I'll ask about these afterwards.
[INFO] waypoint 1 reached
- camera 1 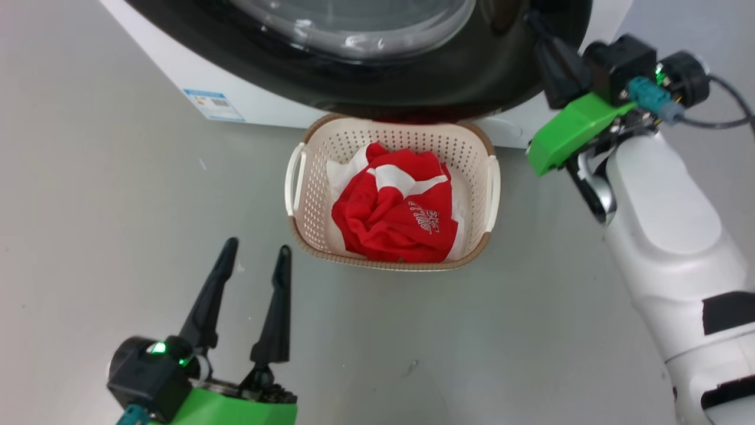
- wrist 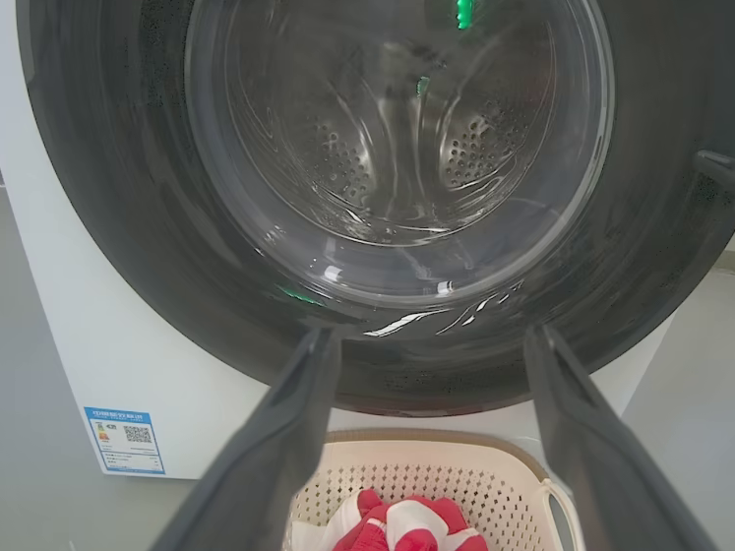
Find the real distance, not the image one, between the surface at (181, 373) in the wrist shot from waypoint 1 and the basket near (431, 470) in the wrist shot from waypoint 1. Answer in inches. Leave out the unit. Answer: 10.9
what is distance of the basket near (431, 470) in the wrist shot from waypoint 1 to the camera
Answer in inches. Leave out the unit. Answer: 20.7
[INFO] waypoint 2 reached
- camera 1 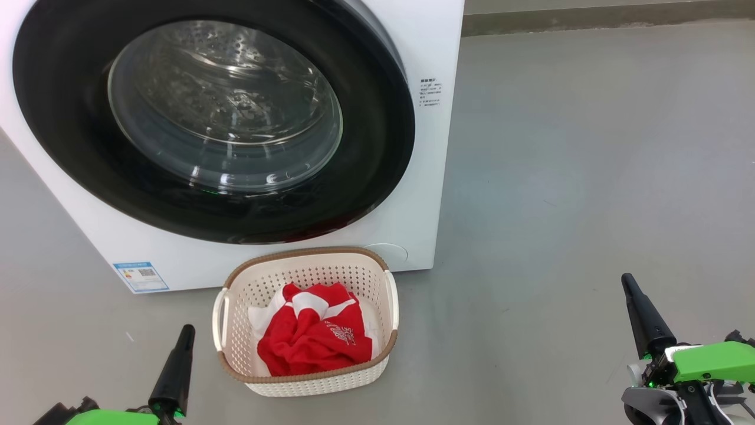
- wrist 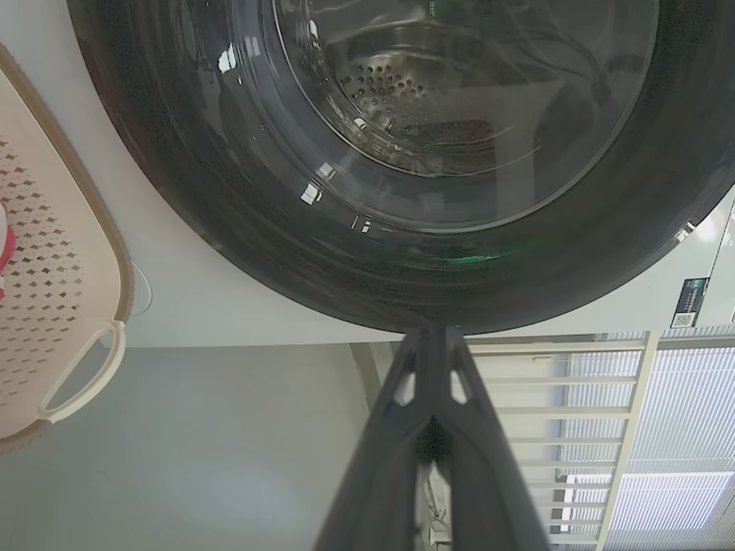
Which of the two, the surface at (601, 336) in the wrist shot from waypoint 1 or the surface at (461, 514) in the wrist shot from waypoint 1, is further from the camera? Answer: surface at (461, 514) in the wrist shot from waypoint 1
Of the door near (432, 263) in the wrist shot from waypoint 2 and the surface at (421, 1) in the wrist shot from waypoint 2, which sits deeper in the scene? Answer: door near (432, 263) in the wrist shot from waypoint 2
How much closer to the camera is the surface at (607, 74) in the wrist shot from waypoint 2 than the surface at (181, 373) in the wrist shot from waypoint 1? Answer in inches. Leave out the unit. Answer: 6.6
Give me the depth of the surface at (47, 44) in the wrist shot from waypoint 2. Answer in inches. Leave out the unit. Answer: 15.1
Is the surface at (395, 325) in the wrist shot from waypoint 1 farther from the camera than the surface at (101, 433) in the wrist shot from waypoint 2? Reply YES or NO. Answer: NO
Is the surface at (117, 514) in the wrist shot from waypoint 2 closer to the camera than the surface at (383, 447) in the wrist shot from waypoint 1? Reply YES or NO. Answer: NO
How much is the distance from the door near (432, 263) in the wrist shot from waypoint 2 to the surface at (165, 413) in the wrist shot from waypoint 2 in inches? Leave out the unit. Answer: 21.1
